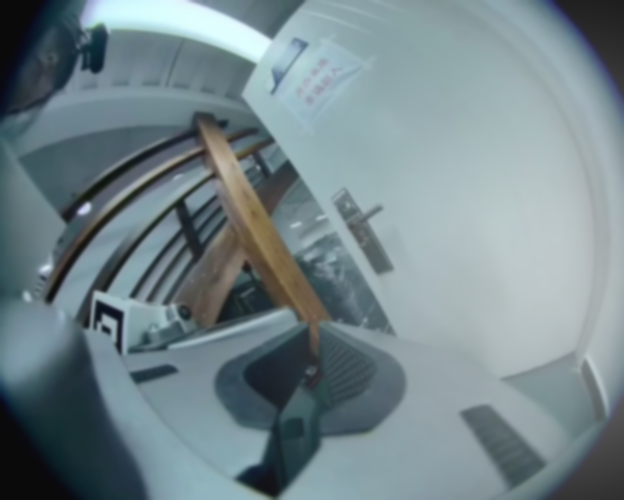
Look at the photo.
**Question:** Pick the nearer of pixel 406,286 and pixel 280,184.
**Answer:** pixel 406,286

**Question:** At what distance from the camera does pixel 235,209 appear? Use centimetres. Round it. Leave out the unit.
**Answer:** 73

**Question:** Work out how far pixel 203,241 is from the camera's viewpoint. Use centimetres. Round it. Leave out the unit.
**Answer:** 185

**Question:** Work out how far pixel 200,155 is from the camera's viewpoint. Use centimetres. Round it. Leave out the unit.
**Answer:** 75

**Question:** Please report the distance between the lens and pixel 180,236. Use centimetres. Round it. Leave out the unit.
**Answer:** 165

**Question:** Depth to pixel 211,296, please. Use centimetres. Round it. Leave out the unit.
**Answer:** 60

